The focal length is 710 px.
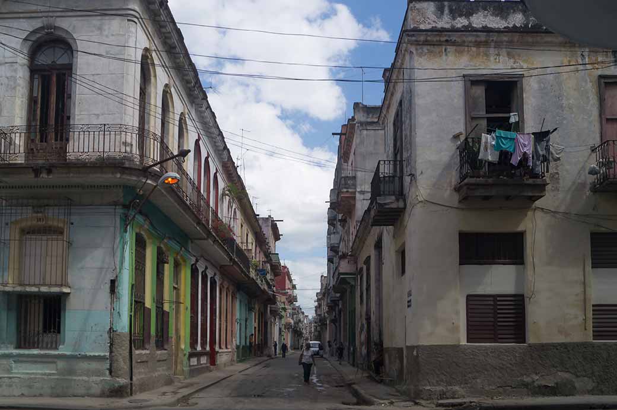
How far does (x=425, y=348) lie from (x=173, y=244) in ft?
28.5

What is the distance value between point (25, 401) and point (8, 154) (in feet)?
16.6

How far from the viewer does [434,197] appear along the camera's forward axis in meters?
15.0

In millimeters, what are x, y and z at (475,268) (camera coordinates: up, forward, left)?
(-1336, 14930, -3514)

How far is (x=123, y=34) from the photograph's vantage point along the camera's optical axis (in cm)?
1548

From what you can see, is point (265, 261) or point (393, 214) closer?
point (393, 214)

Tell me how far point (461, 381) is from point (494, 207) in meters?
3.65

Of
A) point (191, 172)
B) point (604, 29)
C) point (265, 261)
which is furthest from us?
point (265, 261)

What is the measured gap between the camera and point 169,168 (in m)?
17.4

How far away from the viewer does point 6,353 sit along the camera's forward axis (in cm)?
1470

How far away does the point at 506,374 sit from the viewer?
14.2m

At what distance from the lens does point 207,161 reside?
2648cm

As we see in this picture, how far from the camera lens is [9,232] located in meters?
15.2

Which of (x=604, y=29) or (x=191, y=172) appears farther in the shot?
(x=191, y=172)

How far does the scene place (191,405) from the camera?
561 inches

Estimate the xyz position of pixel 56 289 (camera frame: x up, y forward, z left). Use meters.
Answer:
(-1.76, 14.70, 5.22)

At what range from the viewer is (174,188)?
1664 cm

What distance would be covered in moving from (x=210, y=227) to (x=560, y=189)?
1230 centimetres

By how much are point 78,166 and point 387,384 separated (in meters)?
9.58

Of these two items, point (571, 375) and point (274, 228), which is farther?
point (274, 228)

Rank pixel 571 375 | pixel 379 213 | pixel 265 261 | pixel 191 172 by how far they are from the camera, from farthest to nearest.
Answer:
1. pixel 265 261
2. pixel 191 172
3. pixel 379 213
4. pixel 571 375

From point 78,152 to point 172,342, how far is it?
743 cm

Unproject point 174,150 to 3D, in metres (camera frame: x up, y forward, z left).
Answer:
(1.54, 20.05, 3.78)
